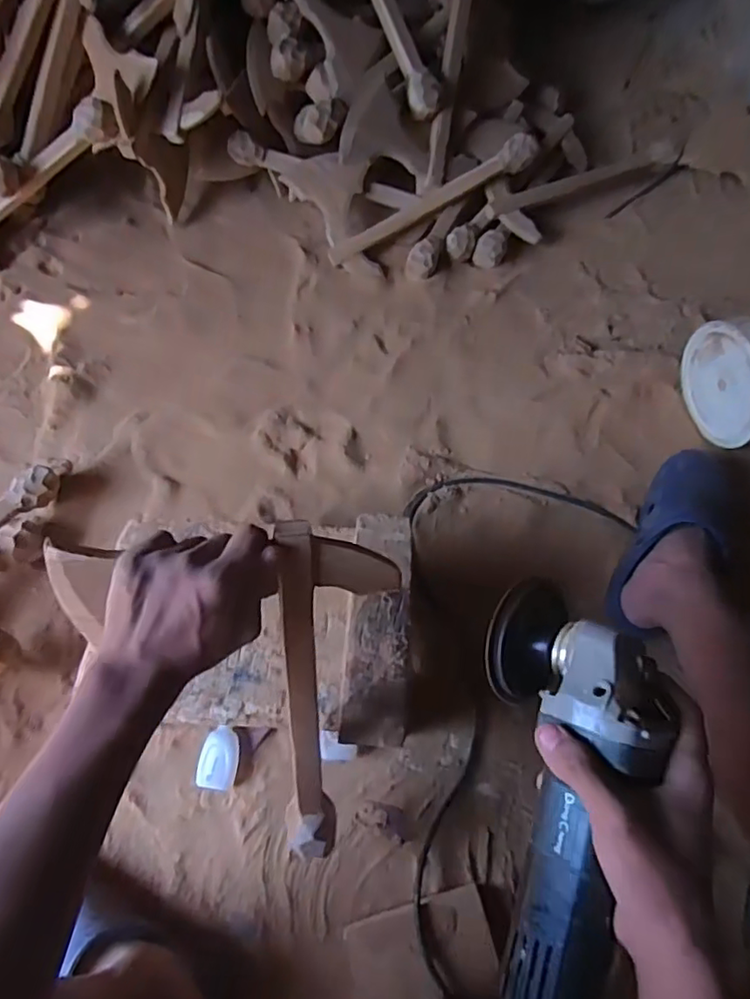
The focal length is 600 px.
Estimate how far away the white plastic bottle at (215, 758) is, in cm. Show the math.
Edge pixels: (224, 725), (212, 791)
True size ≈ 7.9 cm
Size in pixels = √((224 - 212)² + (791 - 725)²) = 67 px
Depth = focal length · true size / size in pixels = 600 · 7.9 / 67 = 70.7 cm
